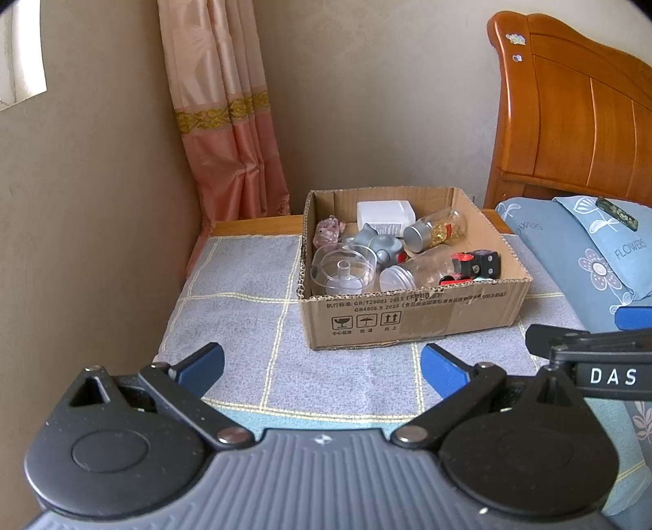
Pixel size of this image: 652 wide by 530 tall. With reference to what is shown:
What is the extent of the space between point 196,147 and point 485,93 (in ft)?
2.92

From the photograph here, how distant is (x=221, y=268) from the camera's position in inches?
17.27

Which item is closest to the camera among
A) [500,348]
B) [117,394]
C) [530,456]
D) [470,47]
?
[530,456]

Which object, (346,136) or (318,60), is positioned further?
(346,136)

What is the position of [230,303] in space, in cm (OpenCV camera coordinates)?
(-11.9, 3.8, 38.0)

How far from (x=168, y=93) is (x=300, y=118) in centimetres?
45.3

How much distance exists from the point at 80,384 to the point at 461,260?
36.5cm

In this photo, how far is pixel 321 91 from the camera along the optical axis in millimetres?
839

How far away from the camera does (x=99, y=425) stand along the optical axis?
5.1cm

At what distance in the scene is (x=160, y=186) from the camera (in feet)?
2.02

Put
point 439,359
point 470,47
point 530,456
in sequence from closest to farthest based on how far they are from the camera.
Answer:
point 530,456 < point 439,359 < point 470,47

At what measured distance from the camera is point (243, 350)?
0.33 m

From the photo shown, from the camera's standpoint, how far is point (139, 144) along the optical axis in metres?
0.52

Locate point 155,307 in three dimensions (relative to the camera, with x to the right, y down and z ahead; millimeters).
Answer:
(-384, 77, 619)

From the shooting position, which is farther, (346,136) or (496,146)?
(346,136)

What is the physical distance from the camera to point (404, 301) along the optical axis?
27.6cm

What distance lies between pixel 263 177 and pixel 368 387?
0.66m

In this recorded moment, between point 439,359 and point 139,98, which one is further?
point 139,98

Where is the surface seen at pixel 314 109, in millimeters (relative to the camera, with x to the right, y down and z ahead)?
(-25, -528, 878)

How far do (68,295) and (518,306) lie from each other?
644 millimetres

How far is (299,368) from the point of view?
1.003ft

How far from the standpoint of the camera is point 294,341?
0.34 metres

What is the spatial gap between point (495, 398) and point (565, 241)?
2.605 feet
